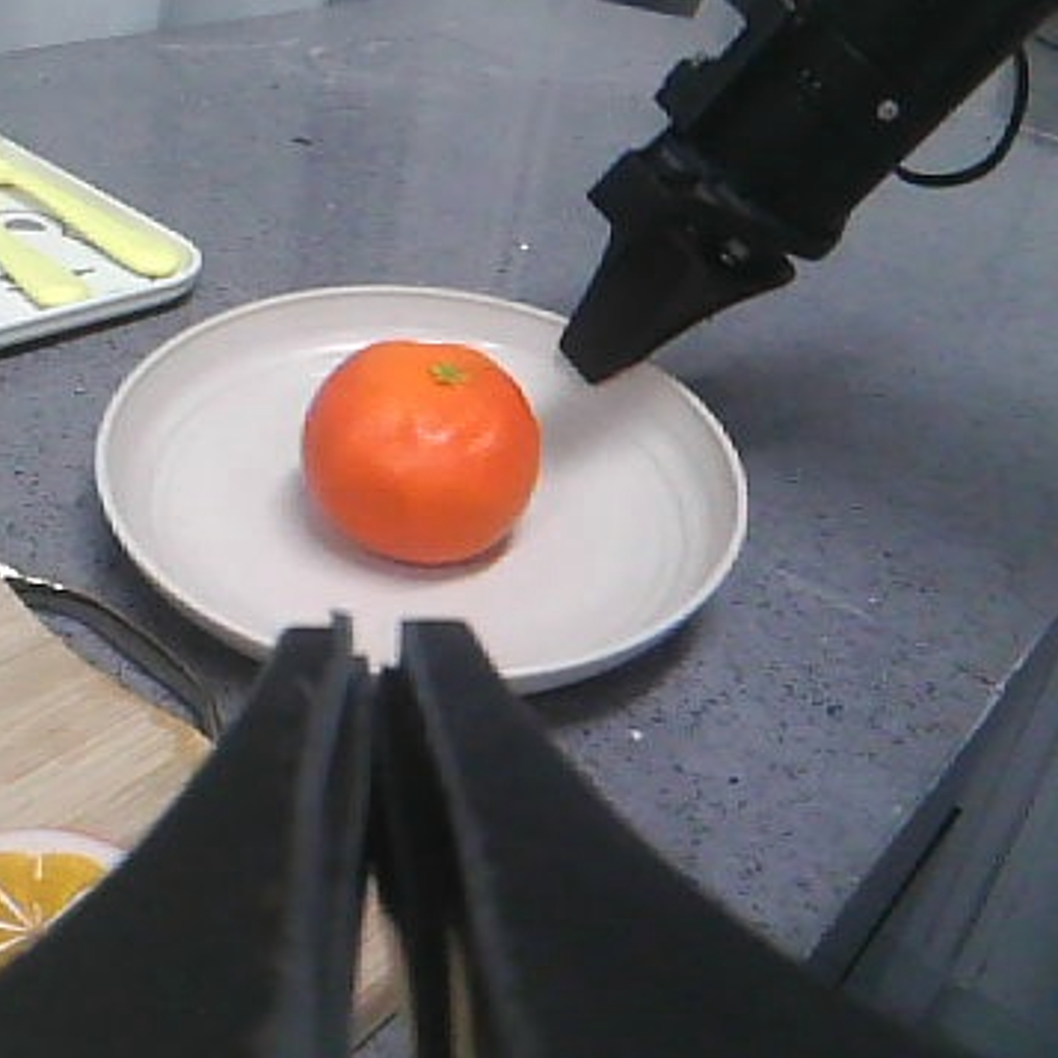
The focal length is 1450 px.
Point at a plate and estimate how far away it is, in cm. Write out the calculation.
Pixel: (629, 531)
Edge pixels: (100, 440), (746, 525)
Size in pixels = sqrt((746 - 100)**2 + (525 - 440)**2) = 652 px
Real size ~ 19.8 cm
Distance from the camera = focal length * real size / size in pixels = 1450 * 19.8 / 652 = 44.0 cm
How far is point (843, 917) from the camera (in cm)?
35.4
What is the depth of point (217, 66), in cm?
89.1
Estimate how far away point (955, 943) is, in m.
1.202
